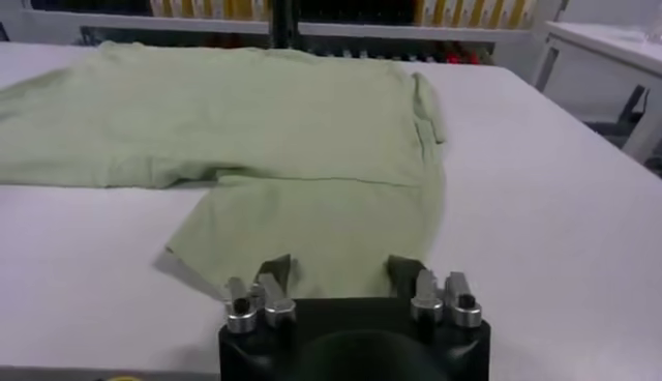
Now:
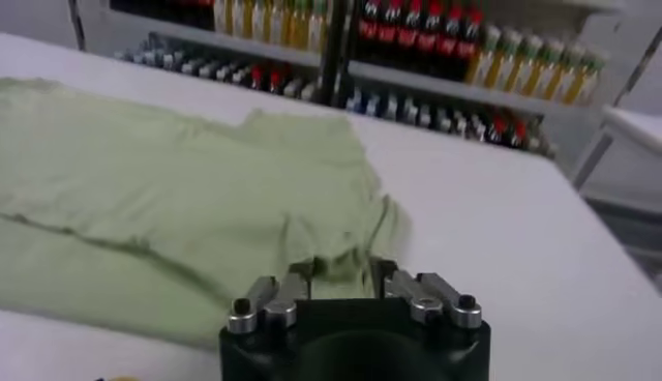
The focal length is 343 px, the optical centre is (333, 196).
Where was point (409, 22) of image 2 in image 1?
out of view
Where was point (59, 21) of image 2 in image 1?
out of view
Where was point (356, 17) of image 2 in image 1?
out of view
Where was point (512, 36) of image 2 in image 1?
out of view
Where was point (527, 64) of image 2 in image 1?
out of view
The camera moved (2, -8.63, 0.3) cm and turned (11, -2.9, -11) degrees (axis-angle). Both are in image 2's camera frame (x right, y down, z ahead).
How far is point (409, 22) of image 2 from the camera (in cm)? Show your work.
Match in image 1: out of view, so can't triangulate
Depth by eye ≈ 119.9 cm
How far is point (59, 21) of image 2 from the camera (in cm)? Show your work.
Match in image 1: out of view, so can't triangulate
Depth by eye ≈ 203.9 cm
